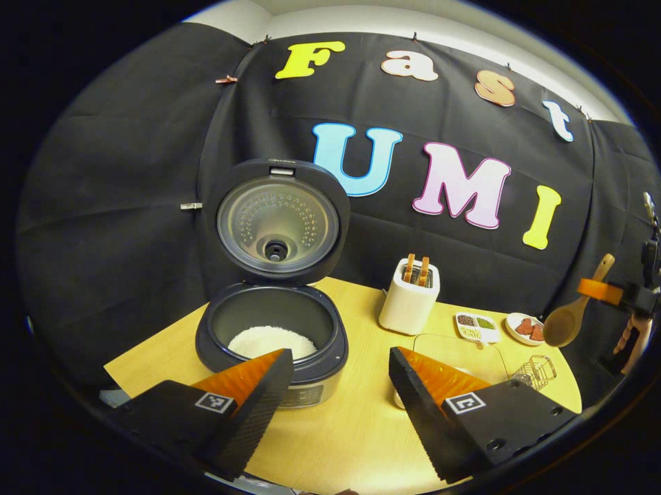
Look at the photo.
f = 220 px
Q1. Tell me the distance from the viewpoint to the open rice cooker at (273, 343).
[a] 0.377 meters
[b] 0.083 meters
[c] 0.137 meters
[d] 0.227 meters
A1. a

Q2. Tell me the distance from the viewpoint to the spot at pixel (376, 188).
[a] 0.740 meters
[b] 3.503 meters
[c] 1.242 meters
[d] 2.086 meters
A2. a

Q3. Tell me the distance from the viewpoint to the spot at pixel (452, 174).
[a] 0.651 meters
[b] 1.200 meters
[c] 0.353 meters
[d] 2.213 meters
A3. a

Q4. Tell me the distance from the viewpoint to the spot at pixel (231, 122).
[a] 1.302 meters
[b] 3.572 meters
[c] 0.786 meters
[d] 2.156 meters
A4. c

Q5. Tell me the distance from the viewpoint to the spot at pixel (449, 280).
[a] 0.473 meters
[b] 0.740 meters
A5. b

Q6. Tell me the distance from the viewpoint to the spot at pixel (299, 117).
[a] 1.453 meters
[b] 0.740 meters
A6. b

